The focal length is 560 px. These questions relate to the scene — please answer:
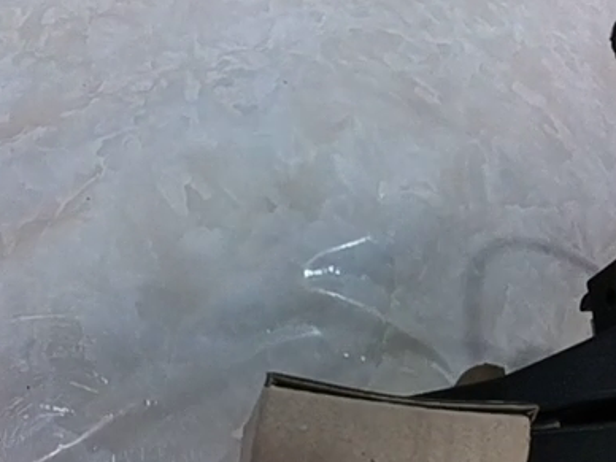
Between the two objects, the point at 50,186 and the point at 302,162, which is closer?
the point at 50,186

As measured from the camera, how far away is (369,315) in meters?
0.23

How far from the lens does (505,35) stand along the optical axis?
0.35 m

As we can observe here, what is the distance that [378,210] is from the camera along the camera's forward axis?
0.26m

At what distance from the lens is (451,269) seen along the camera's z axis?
253 millimetres

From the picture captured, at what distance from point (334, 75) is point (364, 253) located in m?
0.10

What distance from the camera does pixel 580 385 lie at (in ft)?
0.40

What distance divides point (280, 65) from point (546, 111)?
6.77 inches

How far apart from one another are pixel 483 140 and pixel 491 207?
44 millimetres

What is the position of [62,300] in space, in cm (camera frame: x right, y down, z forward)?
(-9.4, 2.5, 20.0)

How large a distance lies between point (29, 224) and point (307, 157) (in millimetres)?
127

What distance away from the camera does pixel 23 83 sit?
23.7 cm

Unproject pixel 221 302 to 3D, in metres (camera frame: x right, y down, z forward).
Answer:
(-0.034, 0.028, 0.217)

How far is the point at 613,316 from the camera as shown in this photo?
0.480 ft

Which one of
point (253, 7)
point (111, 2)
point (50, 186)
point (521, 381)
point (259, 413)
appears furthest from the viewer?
point (253, 7)

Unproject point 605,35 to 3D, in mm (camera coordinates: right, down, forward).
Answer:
(246, -170, 408)

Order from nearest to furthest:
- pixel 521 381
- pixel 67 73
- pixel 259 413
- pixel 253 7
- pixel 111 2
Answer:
pixel 259 413
pixel 521 381
pixel 67 73
pixel 111 2
pixel 253 7

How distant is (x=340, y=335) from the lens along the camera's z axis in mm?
223

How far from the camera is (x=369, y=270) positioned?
9.48 inches

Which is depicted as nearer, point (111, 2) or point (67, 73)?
point (67, 73)

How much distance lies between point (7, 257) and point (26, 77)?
9.3cm

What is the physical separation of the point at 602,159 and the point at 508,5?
0.455ft

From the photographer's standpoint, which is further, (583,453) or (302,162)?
(302,162)
